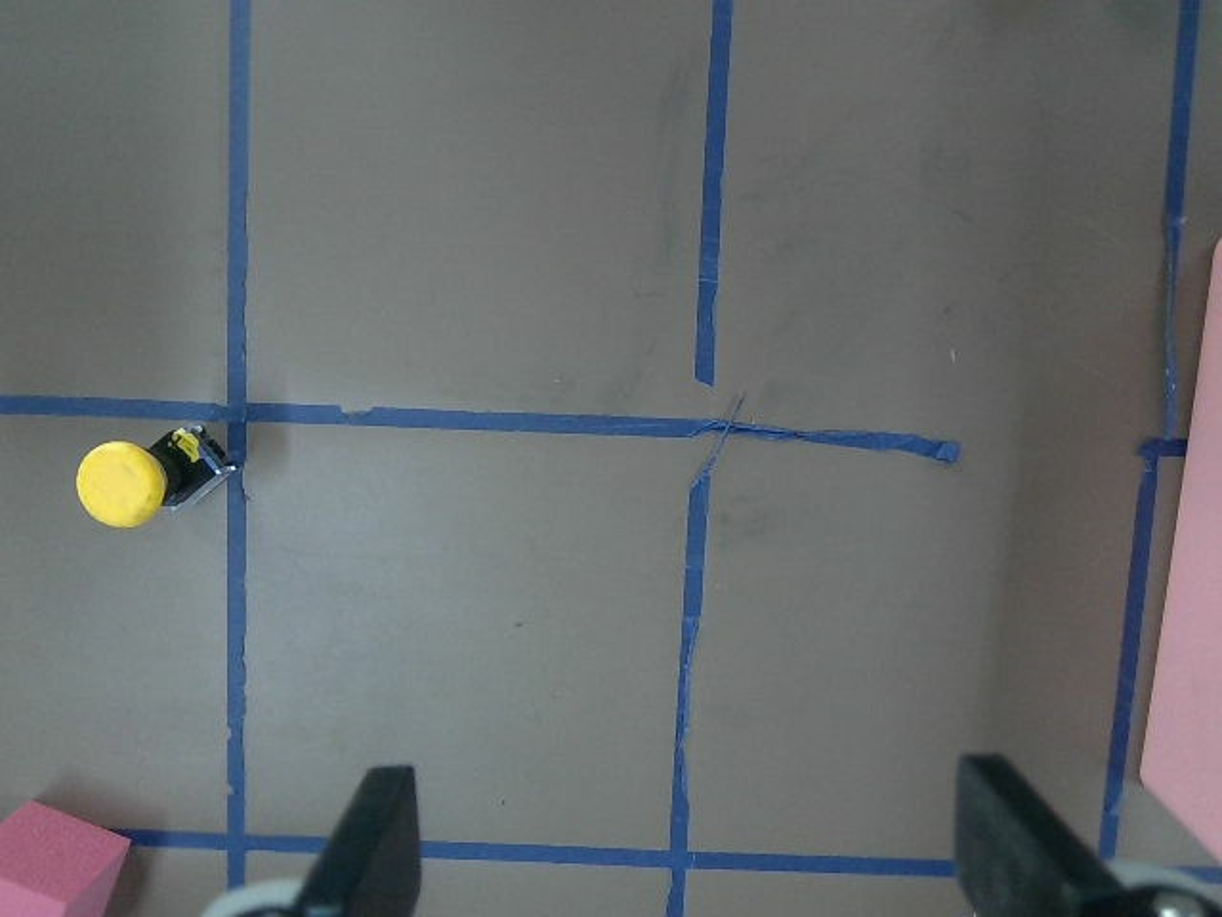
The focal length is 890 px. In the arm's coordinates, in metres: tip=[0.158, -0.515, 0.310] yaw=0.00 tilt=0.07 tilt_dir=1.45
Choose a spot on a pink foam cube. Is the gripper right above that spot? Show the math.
Pink foam cube: at (62, 860)
Going straight down, the gripper lands at: (638, 549)
Offset right in the picture ≈ -0.300 m
Offset up in the picture ≈ -0.149 m
Picture right, in the arm's axes = (cos(yaw), sin(yaw)) = (cos(0.00), sin(0.00)) = (1.000, 0.000)
Picture up, in the arm's axes = (-sin(yaw), cos(yaw)) = (0.000, 1.000)
Move = offset right × picture right + offset up × picture up = -0.300 × (1.000, 0.000) + (-0.149) × (0.000, 1.000) = (-0.300, -0.149) m
Goal = tip + move = (0.158, -0.515) + (-0.300, -0.149) = (-0.142, -0.664) m
Length of the move = √((-0.300)² + (-0.149)²) = 0.335 m
Lined up (within 0.02 m)? 0.335 ≥ 0.02, so no
